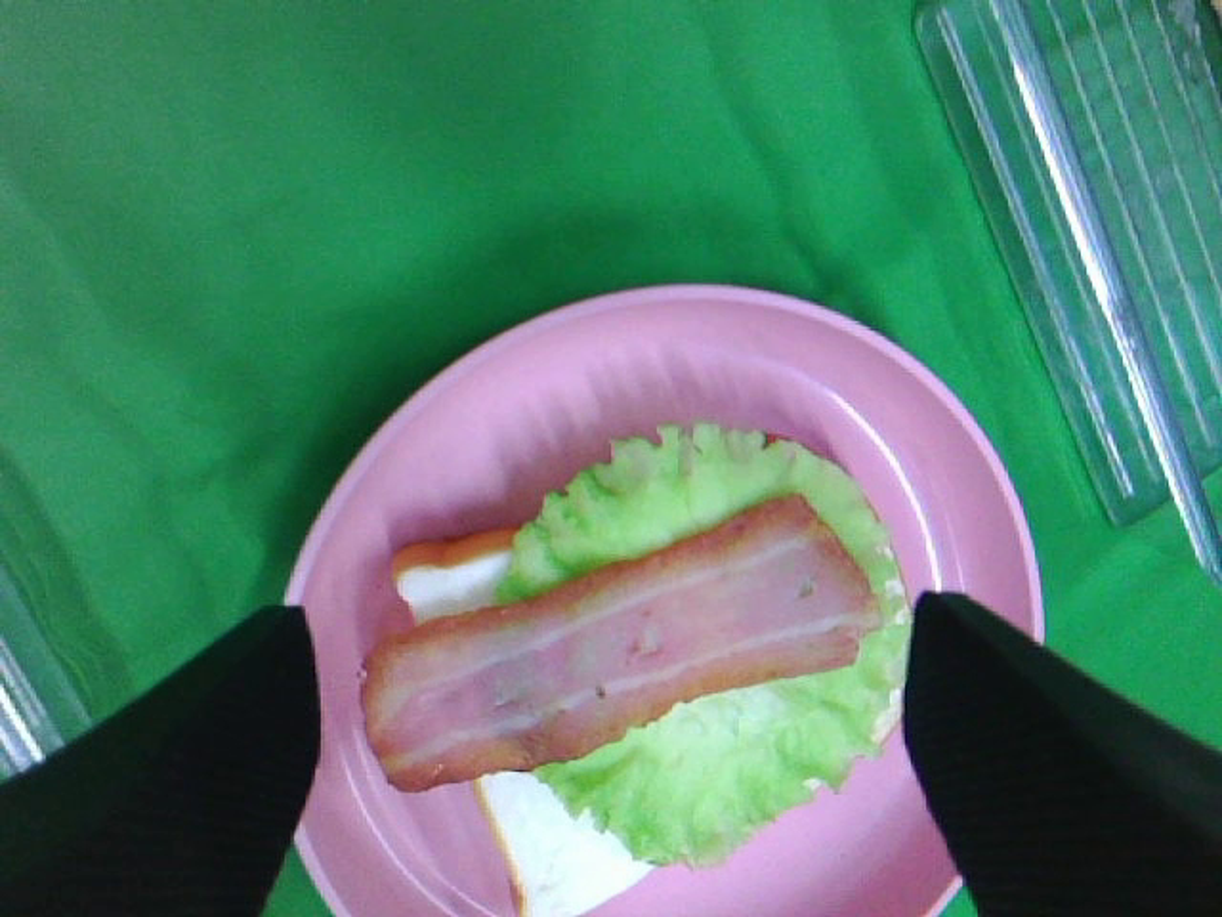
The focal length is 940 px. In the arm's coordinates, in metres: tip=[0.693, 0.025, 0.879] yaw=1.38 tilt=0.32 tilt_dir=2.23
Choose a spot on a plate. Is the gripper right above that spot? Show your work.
Plate: pixel (531, 405)
Going straight down, the gripper lands at: (487, 468)
Gap right in the picture: about 0.012 m
Gap up in the picture: about 0.017 m
Picture right, in the arm's axes = (cos(yaw), sin(yaw)) = (cos(1.38), sin(1.38)) = (0.190, 0.982)
Picture up, in the arm's axes = (-sin(yaw), cos(yaw)) = (-0.982, 0.190)
Move = gap right * picture right + gap up * picture up = 0.012 * (0.190, 0.982) + 0.017 * (-0.982, 0.190) = (-0.014, 0.015) m
New position = tip + move = (0.693, 0.025) + (-0.014, 0.015) = (0.679, 0.040) m
Distance to move = sqrt((-0.014)^2 + 0.015^2) = 0.021 m
Lined up (within 0.02 m)? 0.021 >= 0.02, so no
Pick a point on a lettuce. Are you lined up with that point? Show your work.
Lettuce: pixel (697, 778)
Going straight down, the gripper lands at: (487, 468)
Gap right in the picture: about 0.056 m
Gap up in the picture: about -0.083 m
Picture right, in the arm's axes = (cos(yaw), sin(yaw)) = (cos(1.38), sin(1.38)) = (0.190, 0.982)
Picture up, in the arm's axes = (-sin(yaw), cos(yaw)) = (-0.982, 0.190)
Move = gap right * picture right + gap up * picture up = 0.056 * (0.190, 0.982) + (-0.083) * (-0.982, 0.190) = (0.092, 0.039) m
New position = tip + move = (0.693, 0.025) + (0.092, 0.039) = (0.785, 0.064) m
Distance to move = sqrt(0.092^2 + 0.039^2) = 0.100 m
Lined up (within 0.02 m)? 0.100 >= 0.02, so no
